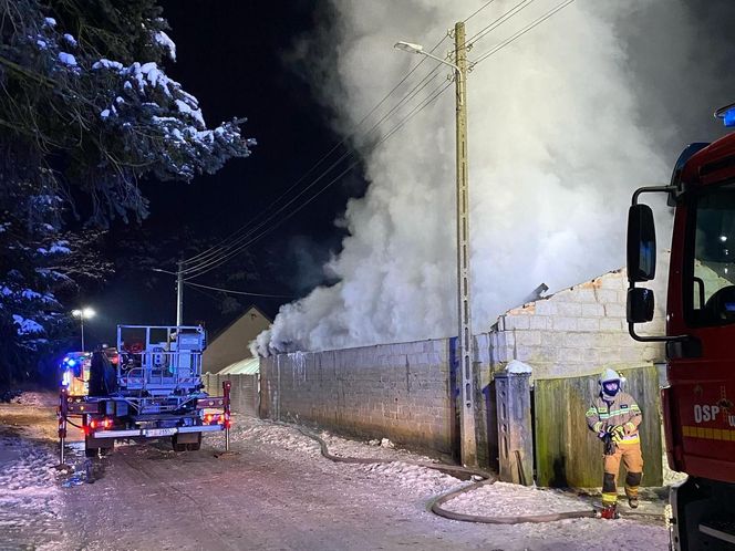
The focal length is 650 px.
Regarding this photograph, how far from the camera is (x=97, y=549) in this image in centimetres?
640

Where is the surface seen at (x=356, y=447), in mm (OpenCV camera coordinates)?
(-220, 3603, 13531)

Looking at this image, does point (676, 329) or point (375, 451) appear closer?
point (676, 329)

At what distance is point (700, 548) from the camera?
11.4ft

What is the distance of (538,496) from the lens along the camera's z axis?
8.34 meters

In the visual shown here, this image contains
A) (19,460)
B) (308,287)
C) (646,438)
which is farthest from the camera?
(308,287)

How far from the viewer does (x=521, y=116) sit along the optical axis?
17.0 m

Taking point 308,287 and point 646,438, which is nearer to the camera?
point 646,438

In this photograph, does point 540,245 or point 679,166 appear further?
point 540,245

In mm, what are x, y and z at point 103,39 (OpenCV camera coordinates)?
(-3003, -2688, 7352)

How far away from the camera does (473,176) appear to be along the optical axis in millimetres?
16938

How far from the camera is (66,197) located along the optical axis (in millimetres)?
7992

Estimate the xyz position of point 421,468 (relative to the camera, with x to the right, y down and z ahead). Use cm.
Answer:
(87, 313, 1048)

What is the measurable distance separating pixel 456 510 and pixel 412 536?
47.1 inches

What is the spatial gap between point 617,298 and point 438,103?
8.91 metres

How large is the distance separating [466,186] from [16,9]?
6.82 meters

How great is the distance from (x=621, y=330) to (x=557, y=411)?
279 cm

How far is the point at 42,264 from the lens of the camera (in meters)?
19.0

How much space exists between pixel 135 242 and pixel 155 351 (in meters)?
35.5

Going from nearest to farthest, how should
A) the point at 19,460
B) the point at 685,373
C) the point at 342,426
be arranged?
the point at 685,373 < the point at 19,460 < the point at 342,426

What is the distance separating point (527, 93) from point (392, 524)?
1310cm

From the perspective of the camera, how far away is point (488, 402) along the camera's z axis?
10.3m

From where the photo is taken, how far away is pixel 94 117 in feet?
23.1
